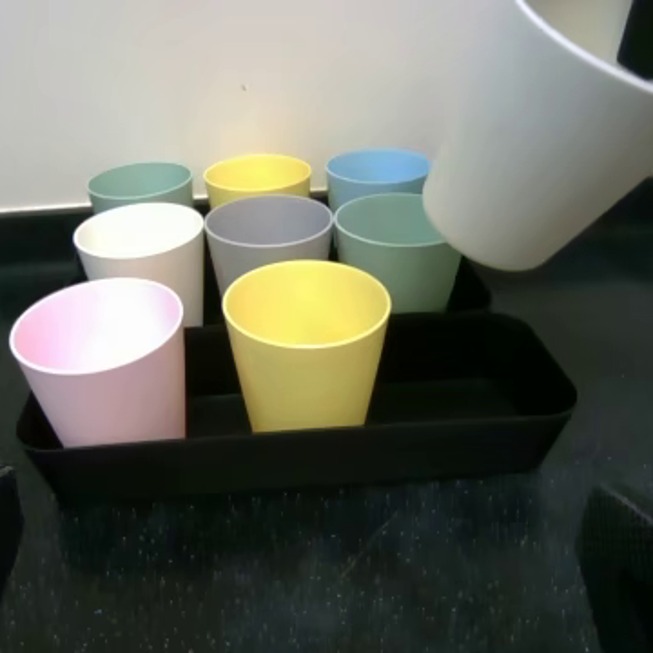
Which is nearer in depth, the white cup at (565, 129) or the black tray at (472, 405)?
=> The white cup
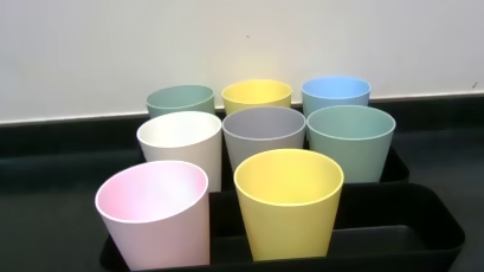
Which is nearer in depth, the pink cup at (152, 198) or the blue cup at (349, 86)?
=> The pink cup
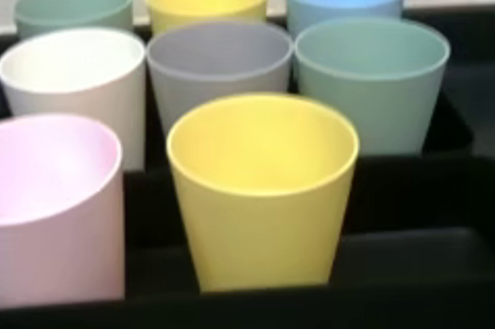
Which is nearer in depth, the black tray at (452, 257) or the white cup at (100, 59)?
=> The black tray
